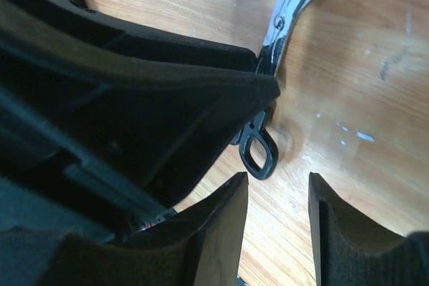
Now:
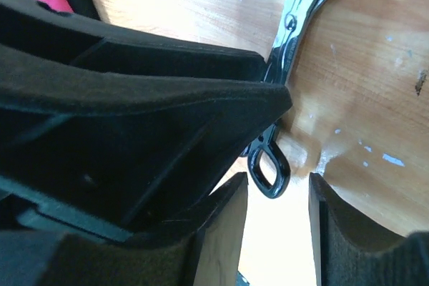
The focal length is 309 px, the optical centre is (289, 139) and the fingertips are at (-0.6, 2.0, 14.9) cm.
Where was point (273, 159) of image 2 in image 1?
[263, 144]
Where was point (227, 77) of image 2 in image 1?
[226, 67]
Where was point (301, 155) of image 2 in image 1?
[287, 140]
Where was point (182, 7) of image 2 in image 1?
[180, 11]
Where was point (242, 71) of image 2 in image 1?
[236, 64]
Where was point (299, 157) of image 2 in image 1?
[286, 142]
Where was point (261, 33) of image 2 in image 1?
[252, 33]
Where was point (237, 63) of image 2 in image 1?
[232, 57]
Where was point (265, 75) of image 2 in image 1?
[256, 68]
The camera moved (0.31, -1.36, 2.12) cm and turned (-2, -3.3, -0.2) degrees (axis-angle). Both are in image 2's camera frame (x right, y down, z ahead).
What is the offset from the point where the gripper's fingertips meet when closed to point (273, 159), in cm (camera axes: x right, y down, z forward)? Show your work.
Match in image 1: (263, 144)
Lens distortion: small
Without the rotation = (263, 144) rotated by (2, 3.3, 0.2) degrees = (281, 133)
Shift in y = 133 - 159 = -26 px
Pixels from centre = 133 - 139 = -6 px
Depth = (focal length × move down - pixels from centre × move ahead) / shift = (309 × (-1.36) - (-6) × 2.12) / (-26) = (-420.24 - (-12.72)) / (-26) = -407.52 / (-26) = 15.7 cm
Right of the camera = (x - centre x) × depth / focal length = (273 - 289) × 15.7 / 309 = -0.8 cm
Down from the camera = (y - centre y) × depth / focal length = (159 - 139) × 15.7 / 309 = 1.0 cm
From the fingertips = (right, down, depth) - fingertips = (-0.8, 1.0, 15.7) - (-0.6, 2.0, 14.9) = (-0.2, -1.0, 0.8) cm
Between the fingers? maybe
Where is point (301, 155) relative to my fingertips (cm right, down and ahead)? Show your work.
Match in image 1: (287, 140)
Lens distortion: small
Without the rotation = (287, 140) rotated by (2, 3.3, 0.2) degrees = (305, 129)
Shift in y = 129 - 155 = -26 px
Pixels from centre = 129 - 139 = -10 px
Depth = (focal length × move down - pixels from centre × move ahead) / shift = (309 × (-1.36) - (-10) × 2.12) / (-26) = (-420.24 - (-21.2)) / (-26) = -399.04 / (-26) = 15.3 cm
Right of the camera = (x - centre x) × depth / focal length = (301 - 289) × 15.3 / 309 = 0.6 cm
Down from the camera = (y - centre y) × depth / focal length = (155 - 139) × 15.3 / 309 = 0.8 cm
From the fingertips = (right, down, depth) - fingertips = (0.6, 0.8, 15.3) - (-0.6, 2.0, 14.9) = (1.2, -1.2, 0.4) cm
Between the fingers? maybe
